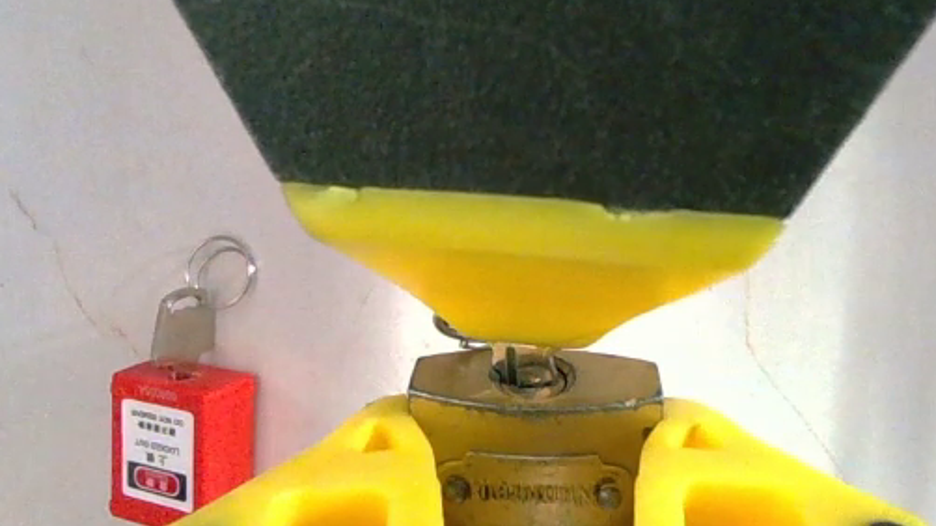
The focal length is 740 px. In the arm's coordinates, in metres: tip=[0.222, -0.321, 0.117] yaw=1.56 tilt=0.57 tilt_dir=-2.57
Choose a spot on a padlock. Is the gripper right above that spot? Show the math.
Padlock: at (183, 413)
Spot straight below the gripper: (672, 322)
Offset right in the picture ≈ -0.138 m
Offset up in the picture ≈ -0.029 m
Picture right, in the arm's axes = (cos(yaw), sin(yaw)) = (cos(1.56), sin(1.56)) = (0.011, 1.000)
Picture up, in the arm's axes = (-sin(yaw), cos(yaw)) = (-1.000, 0.011)
Move = offset right × picture right + offset up × picture up = -0.138 × (0.011, 1.000) + (-0.029) × (-1.000, 0.011) = (0.027, -0.138) m
Target = tip + move = (0.222, -0.321) + (0.027, -0.138) = (0.249, -0.459) m
Length of the move = √(0.027² + (-0.138)²) = 0.141 m
Lined up (within 0.02 m)? 0.141 ≥ 0.02, so no
